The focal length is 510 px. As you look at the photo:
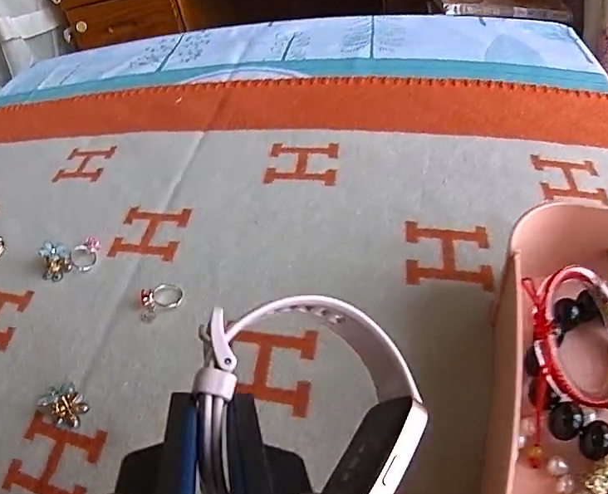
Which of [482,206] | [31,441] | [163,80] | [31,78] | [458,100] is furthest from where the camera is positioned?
[31,78]

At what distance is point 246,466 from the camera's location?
0.089 m

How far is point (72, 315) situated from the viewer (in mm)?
259

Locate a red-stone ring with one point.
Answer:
(163, 297)

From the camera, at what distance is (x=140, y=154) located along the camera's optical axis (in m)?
0.362

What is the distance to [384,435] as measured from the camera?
4.93 inches

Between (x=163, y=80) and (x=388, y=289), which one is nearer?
(x=388, y=289)

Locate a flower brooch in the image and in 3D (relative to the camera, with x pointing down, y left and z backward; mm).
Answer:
(63, 405), at (76, 113, -214)

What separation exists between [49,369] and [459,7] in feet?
2.643

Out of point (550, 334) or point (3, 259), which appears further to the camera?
point (3, 259)

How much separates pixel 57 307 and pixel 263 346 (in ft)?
0.414

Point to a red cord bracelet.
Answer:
(570,318)

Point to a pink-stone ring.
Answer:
[84, 253]

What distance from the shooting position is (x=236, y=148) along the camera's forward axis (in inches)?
13.74

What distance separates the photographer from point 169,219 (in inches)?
11.99

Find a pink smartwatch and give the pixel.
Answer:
[375, 368]

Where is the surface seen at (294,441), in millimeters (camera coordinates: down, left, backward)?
(79, 2, -198)

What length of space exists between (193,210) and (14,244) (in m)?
0.132

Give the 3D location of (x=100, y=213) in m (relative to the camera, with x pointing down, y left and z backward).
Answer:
(-0.023, 0.134, -0.319)

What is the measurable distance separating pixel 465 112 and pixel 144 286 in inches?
9.93

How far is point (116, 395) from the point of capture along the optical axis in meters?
0.221

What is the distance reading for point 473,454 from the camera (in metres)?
0.185
